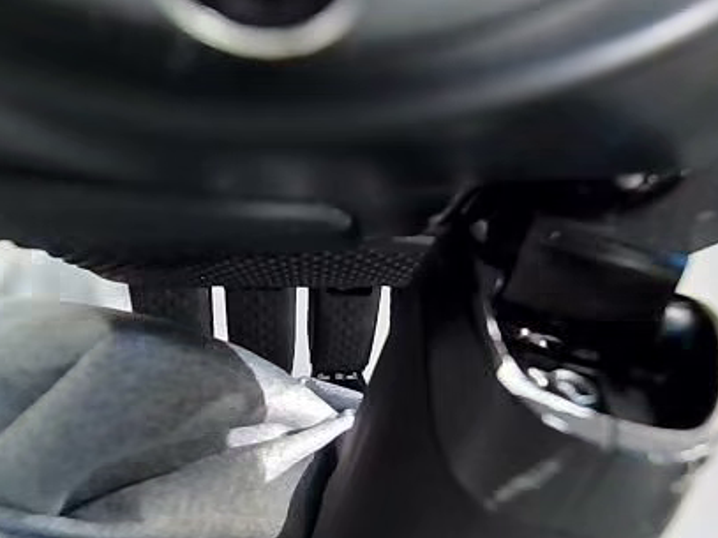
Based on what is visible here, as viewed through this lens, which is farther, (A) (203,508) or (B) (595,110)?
(A) (203,508)

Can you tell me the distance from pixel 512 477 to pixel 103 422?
6.2 centimetres

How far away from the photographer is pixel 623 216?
7.0 centimetres

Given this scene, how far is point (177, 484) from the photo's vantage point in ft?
0.269

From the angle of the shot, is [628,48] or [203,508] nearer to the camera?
[628,48]

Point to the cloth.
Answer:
(87,461)

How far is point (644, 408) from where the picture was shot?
6.4cm

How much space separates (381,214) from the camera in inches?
2.68

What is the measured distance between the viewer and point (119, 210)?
64 millimetres

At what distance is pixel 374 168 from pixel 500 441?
34mm

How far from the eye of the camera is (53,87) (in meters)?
0.052

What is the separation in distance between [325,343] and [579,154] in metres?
0.068

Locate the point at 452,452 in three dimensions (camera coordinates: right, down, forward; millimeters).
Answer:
(12, 23, 64)

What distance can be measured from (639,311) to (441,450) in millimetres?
31

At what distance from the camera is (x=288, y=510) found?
0.084m

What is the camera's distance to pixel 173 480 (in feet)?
0.269

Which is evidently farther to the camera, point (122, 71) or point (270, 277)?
point (270, 277)

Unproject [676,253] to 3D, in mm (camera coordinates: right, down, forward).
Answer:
(41, -2, 72)
